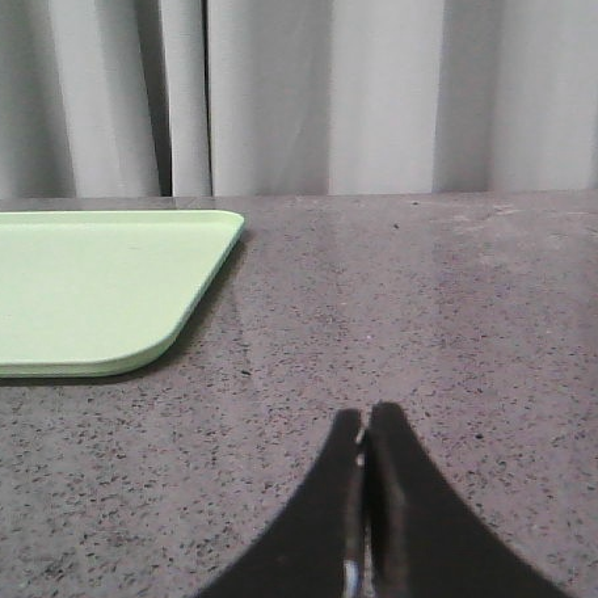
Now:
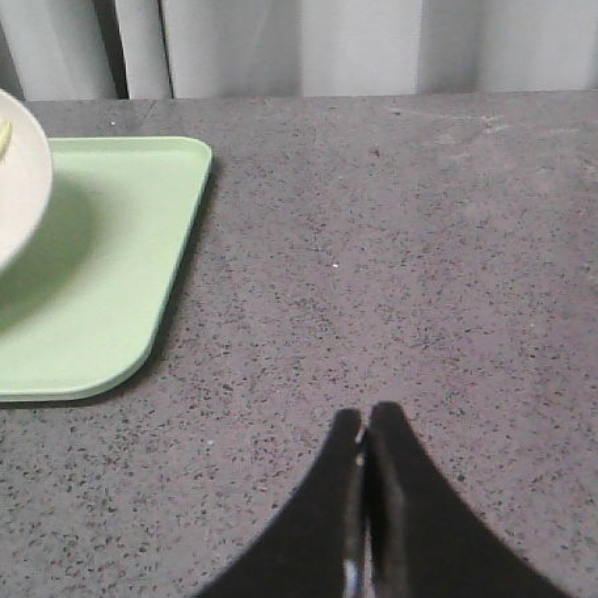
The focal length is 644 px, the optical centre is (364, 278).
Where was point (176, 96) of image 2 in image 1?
[215, 195]
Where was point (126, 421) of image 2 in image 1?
[143, 395]
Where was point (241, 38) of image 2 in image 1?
[276, 145]
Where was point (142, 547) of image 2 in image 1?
[148, 484]
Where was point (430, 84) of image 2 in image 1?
[445, 187]
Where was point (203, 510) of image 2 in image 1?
[214, 457]
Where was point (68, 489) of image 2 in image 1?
[79, 442]
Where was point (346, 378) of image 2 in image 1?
[363, 367]
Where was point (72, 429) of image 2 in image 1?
[89, 400]
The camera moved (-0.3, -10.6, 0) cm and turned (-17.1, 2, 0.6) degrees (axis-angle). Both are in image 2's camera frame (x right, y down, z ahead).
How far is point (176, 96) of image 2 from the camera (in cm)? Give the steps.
Match in image 1: (215, 195)
Lens distortion: small
Without the rotation = (215, 195) rotated by (17.1, -2, -0.6) degrees = (174, -15)
Disparity in y = -15 - 96 = -111 px
Pixels from centre = -15 - 278 = -293 px
Depth = (focal length * move down - pixels from centre * move ahead) / disparity = (644 * (-10.6) - (-293) * 0) / (-111) = (-6826.4 - 0) / (-111) = -6826.4 / (-111) = 61.5 cm
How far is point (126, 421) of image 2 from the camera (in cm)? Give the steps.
Match in image 1: (143, 395)
Lens distortion: small
Without the rotation = (143, 395) rotated by (17.1, -2, -0.6) degrees = (120, 204)
Disparity in y = 204 - 421 = -217 px
Pixels from centre = 204 - 278 = -74 px
Depth = (focal length * move down - pixels from centre * move ahead) / disparity = (644 * (-10.6) - (-74) * 0) / (-217) = (-6826.4 - 0) / (-217) = -6826.4 / (-217) = 31.5 cm
